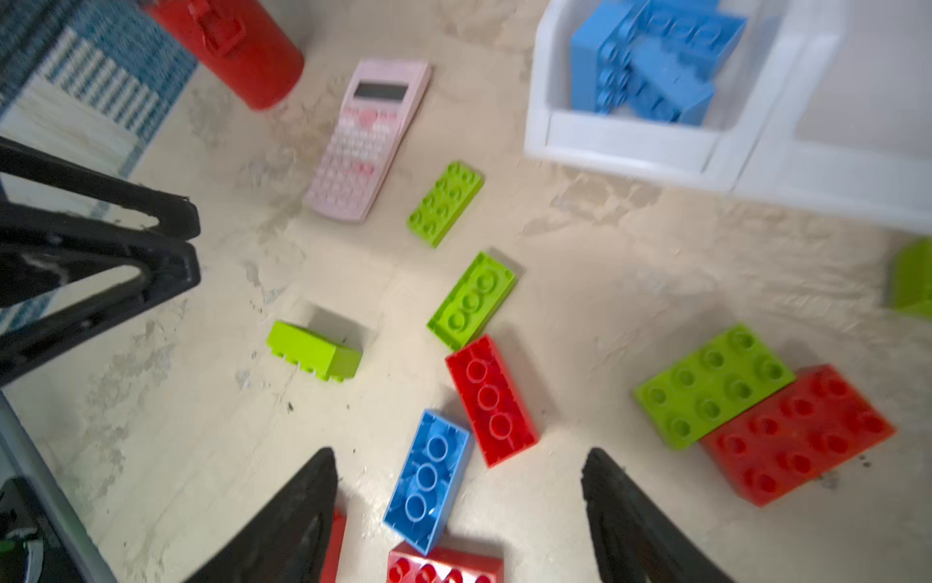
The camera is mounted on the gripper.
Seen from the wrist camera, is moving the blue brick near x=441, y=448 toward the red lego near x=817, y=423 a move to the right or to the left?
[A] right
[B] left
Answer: [A] right
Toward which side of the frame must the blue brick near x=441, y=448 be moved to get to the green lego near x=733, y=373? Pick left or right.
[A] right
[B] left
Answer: [A] right
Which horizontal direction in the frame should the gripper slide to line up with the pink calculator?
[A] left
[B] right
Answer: [A] left
